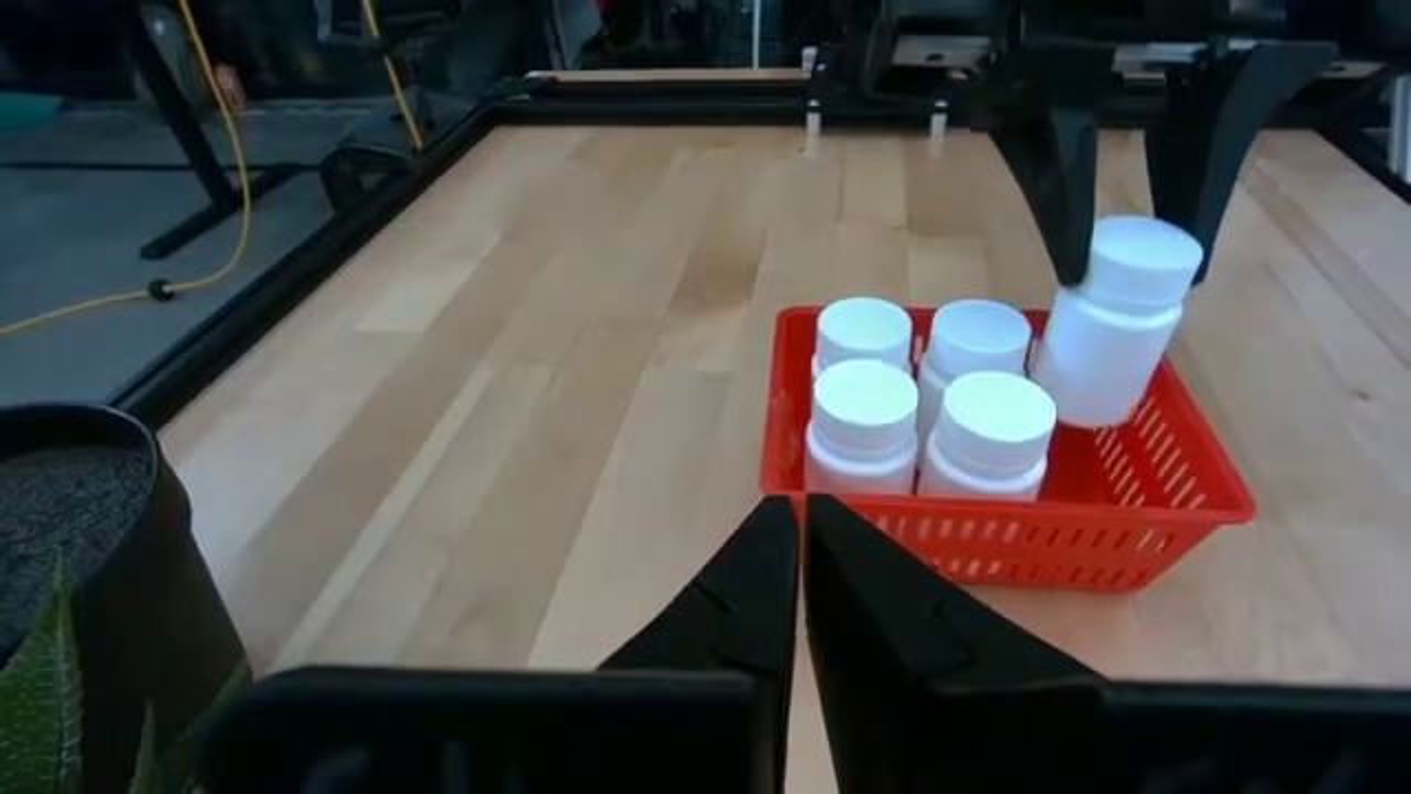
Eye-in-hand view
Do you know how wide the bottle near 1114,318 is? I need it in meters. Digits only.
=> 0.038
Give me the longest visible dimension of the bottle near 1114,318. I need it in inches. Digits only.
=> 3.0
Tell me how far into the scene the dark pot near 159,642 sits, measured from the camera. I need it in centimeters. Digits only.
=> 19.7
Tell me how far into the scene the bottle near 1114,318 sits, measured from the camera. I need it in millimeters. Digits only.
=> 237
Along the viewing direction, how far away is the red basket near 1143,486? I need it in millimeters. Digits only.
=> 264
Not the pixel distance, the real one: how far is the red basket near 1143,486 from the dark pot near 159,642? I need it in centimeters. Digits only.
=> 32.4
